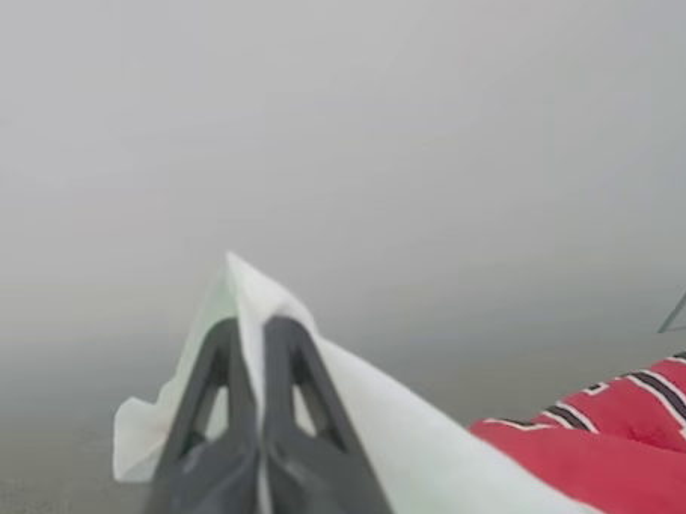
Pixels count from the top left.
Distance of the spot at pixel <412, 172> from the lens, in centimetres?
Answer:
60.8 centimetres
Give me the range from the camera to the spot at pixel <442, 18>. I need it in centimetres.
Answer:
50.6 centimetres
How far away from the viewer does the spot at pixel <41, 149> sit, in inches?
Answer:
19.8 inches
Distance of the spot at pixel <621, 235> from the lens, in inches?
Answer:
29.1 inches
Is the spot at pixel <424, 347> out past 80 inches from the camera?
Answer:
no
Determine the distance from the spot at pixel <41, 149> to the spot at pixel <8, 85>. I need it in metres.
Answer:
0.057 metres
